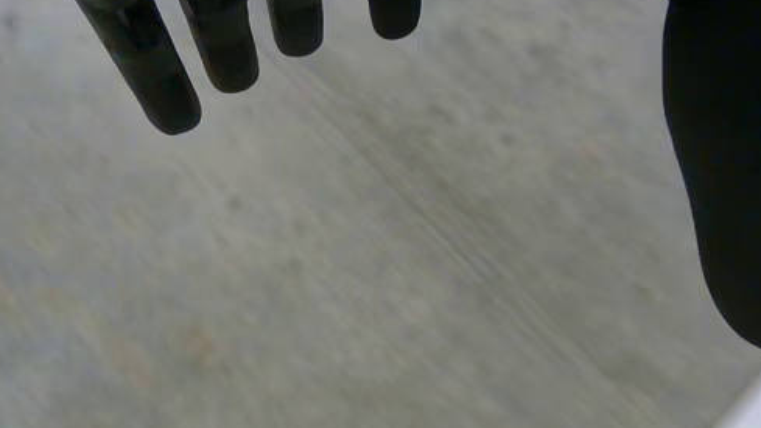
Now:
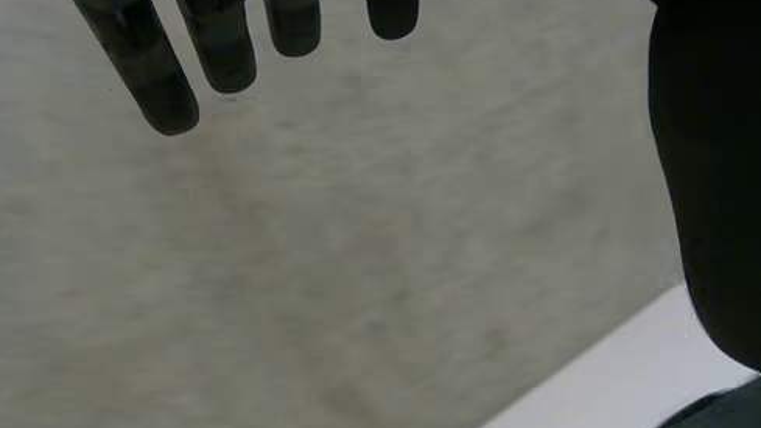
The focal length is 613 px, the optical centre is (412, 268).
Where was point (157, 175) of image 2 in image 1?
[404, 215]
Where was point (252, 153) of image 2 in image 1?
[482, 166]
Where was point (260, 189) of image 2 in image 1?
[500, 198]
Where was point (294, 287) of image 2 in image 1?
[563, 285]
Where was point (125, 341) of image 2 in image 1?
[425, 380]
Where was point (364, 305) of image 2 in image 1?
[637, 284]
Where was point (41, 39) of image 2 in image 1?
[270, 125]
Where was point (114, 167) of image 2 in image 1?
[365, 220]
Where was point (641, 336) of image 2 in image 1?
out of view
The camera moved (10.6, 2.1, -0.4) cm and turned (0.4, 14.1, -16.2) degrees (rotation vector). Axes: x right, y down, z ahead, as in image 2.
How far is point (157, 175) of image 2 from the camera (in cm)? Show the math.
Same point in image 1: (404, 215)
Lens distortion: small
With the camera's turn undone = (404, 215) rotated by (-0.4, -14.1, 16.2) degrees = (267, 196)
Disparity in x = 267 - 157 = 110 px
Pixels from centre = 267 - 412 = -145 px
Depth = (focal length × move right - pixels from centre × move ahead) / disparity = (613 × 10.6 - (-145) × (-0.4)) / 110 = (6497.8 - 58) / 110 = 6439.8 / 110 = 58.5 cm
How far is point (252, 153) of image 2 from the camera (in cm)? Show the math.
Same point in image 1: (482, 166)
Lens distortion: small
With the camera's turn undone = (482, 166) rotated by (-0.4, -14.1, 16.2) degrees = (358, 173)
Disparity in x = 358 - 252 = 106 px
Pixels from centre = 358 - 412 = -54 px
Depth = (focal length × move right - pixels from centre × move ahead) / disparity = (613 × 10.6 - (-54) × (-0.4)) / 106 = (6497.8 - 21.6) / 106 = 6476.2 / 106 = 61.1 cm
